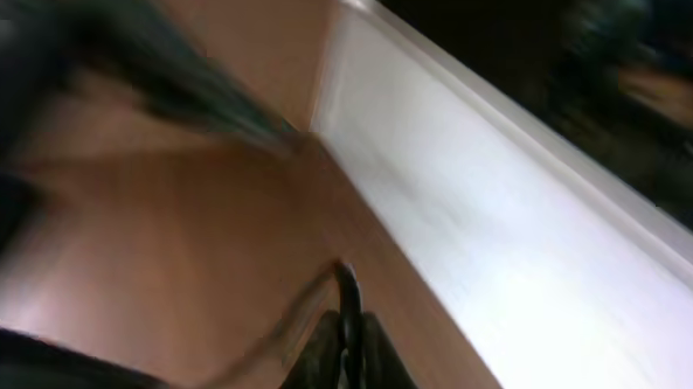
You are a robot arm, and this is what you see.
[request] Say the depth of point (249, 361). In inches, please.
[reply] approximately 23.6 inches
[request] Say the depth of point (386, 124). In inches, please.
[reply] approximately 32.7 inches
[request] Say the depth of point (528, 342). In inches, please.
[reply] approximately 23.7 inches
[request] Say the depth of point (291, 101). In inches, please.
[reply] approximately 39.4 inches
